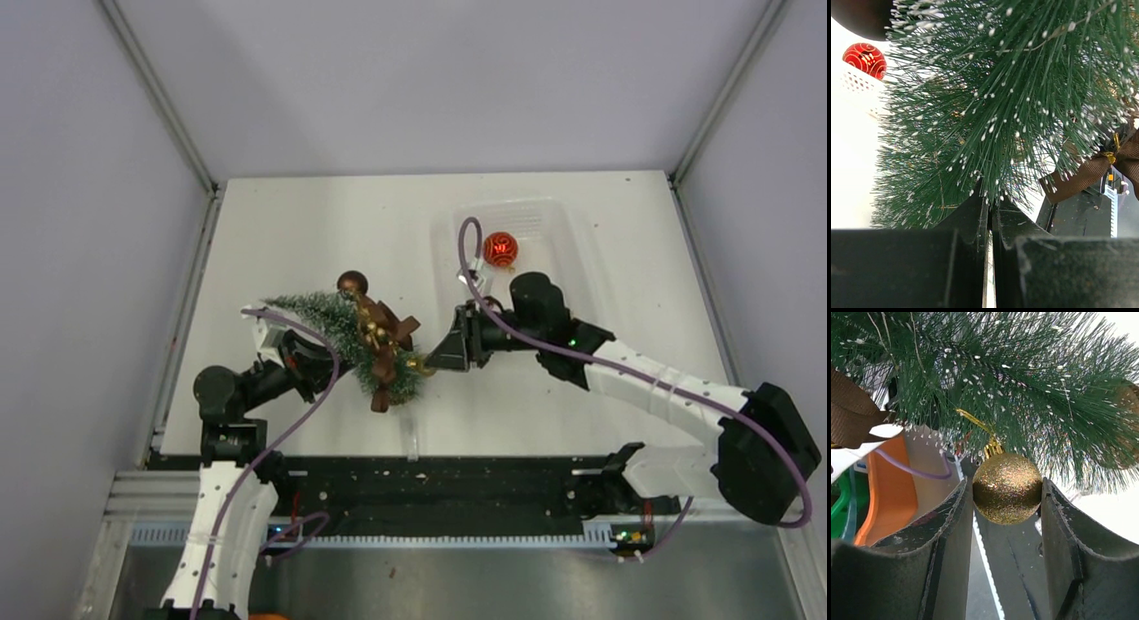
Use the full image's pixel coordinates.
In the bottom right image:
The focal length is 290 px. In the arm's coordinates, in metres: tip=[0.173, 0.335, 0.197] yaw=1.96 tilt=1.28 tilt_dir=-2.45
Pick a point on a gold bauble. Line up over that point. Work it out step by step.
Gold bauble: pixel (1007, 491)
Going straight down, the gripper lands at: (1009, 486)
Gap right in the image ≈ 0.007 m
Gap up in the image ≈ -0.004 m
Image right, in the arm's axes = (cos(yaw), sin(yaw)) = (cos(1.96), sin(1.96)) = (-0.379, 0.925)
Image up, in the arm's axes = (-sin(yaw), cos(yaw)) = (-0.925, -0.379)
Move = gap right * image right + gap up * image up = 0.007 * (-0.379, 0.925) + (-0.004) * (-0.925, -0.379) = (0.001, 0.008) m
Target = tip + move = (0.173, 0.335) + (0.001, 0.008) = (0.174, 0.343) m
Length of the move = sqrt(0.001^2 + 0.008^2) = 0.008 m
Lined up already (within 0.02 m)? 0.008 < 0.02, so yes
